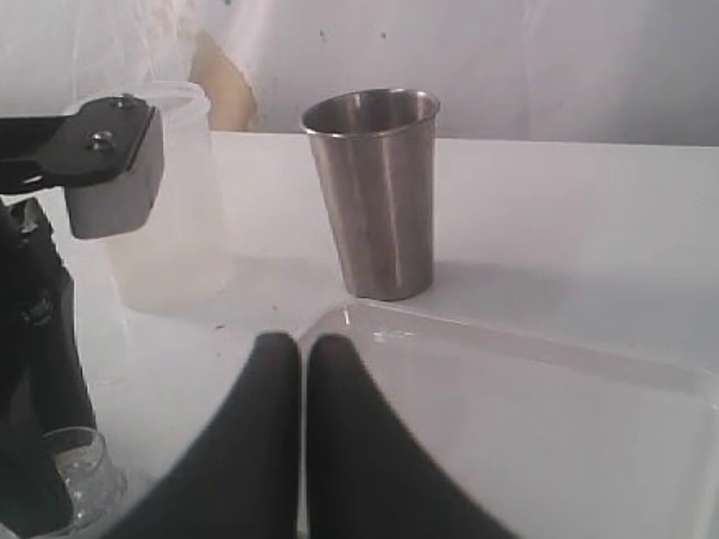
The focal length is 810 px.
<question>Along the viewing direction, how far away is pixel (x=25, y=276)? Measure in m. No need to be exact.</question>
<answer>Relative to the camera, pixel (x=25, y=276) sits at a depth of 0.30 m.</answer>
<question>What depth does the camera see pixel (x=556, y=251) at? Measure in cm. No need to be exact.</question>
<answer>Pixel (x=556, y=251) is at a depth of 58 cm.</answer>
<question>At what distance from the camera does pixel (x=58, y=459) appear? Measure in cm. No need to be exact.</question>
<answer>The distance between the lens and pixel (x=58, y=459) is 33 cm.</answer>
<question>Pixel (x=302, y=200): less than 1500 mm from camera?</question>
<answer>yes</answer>
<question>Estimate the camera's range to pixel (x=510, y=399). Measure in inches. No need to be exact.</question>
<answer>From the lens, pixel (x=510, y=399) is about 17 in away.</answer>
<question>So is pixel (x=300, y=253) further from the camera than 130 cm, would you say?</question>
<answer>no</answer>
